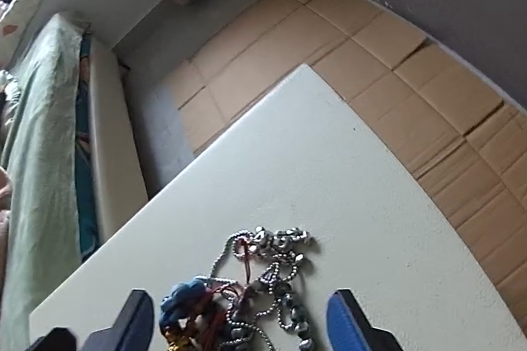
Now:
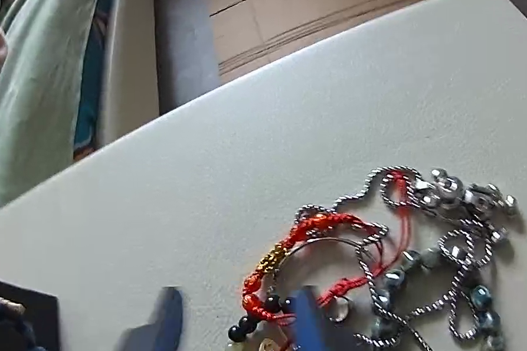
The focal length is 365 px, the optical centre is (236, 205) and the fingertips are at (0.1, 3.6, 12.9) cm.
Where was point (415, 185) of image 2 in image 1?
[248, 241]
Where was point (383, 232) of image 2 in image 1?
[233, 278]
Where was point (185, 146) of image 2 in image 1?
[147, 239]
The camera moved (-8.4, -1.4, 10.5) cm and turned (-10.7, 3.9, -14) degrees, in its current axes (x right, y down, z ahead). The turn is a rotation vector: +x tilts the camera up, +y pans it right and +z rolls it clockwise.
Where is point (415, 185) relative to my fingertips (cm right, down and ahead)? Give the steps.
In image 1: (248, 241)
Lens distortion: too large to triangulate
Depth ≈ 14.0 cm
Right of the camera ≈ 7.6 cm
Down from the camera ≈ -0.8 cm
From the fingertips = (right, down, depth) - fingertips = (7.6, -0.8, 14.0) - (0.1, 3.6, 12.9) = (7.5, -4.4, 1.1) cm
Would closing now pinch that exact spot? no
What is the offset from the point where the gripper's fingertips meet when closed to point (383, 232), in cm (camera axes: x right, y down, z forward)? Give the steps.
In image 1: (233, 278)
Lens distortion: small
Without the rotation = (233, 278) rotated by (10.7, -3.9, 14) degrees = (199, 204)
Disparity in x = 199 - 383 = -184 px
Pixels from centre = 199 - 236 = -37 px
Depth = (focal length · move right - pixels from centre · move ahead) / disparity = (365 · (-8.4) - (-37) · 10.5) / (-184) = (-3066 - (-388.5)) / (-184) = -2677.5 / (-184) = 14.6 cm
Right of the camera ≈ 6.3 cm
Down from the camera ≈ 1.2 cm
From the fingertips = (right, down, depth) - fingertips = (6.3, 1.2, 14.6) - (0.1, 3.6, 12.9) = (6.2, -2.4, 1.7) cm
Would closing now pinch that exact spot? no
